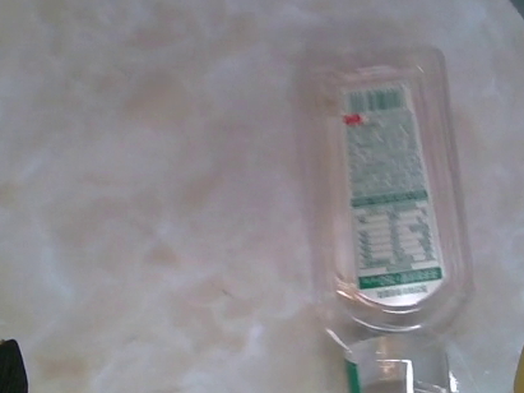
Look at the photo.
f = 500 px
Down or up in the picture: which way must the barcode located at 383,100 go to end up at the white label located at 397,248?
A) down B) up
-> A
Is the gripper opening of 0.05 m wide enough to fit around the white label located at 397,248?
A) No B) Yes
-> B
